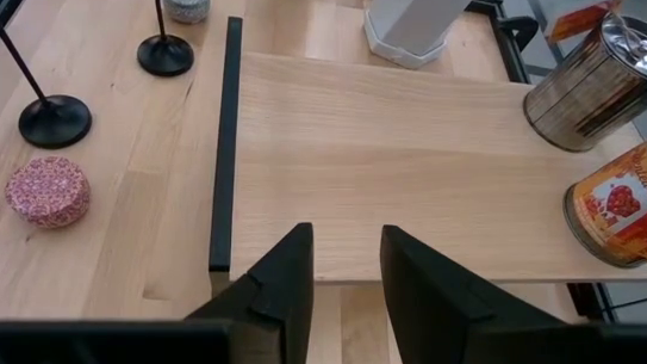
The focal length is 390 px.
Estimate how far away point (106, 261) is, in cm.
35.5
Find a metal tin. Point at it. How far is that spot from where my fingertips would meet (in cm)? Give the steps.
Where the fingertips would meet: at (353, 243), depth ≈ 10.9 cm
Metal tin: at (628, 66), depth ≈ 28.8 cm
Ahead = object depth − fingertip depth = 28.8 − 10.9 = 17.9 cm
Right of the fingertips ≈ 22.6 cm
Down from the fingertips ≈ -10.3 cm
Distance = √(ahead² + right² + down²) = √(17.9² + 22.6² + (-10.3)²) = 30.6 cm
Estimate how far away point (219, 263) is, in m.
0.201
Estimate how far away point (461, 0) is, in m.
0.485
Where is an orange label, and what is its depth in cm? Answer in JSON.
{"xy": [635, 215], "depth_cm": 25.5}
